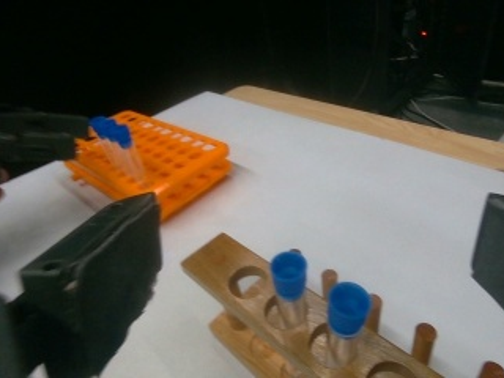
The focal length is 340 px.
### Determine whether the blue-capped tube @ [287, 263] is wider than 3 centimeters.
Nope

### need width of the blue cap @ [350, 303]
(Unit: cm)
Around 1.6 centimeters

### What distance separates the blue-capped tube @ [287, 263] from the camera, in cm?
Around 15.3 centimeters

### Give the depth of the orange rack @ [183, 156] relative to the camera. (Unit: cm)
Around 39.9 centimeters

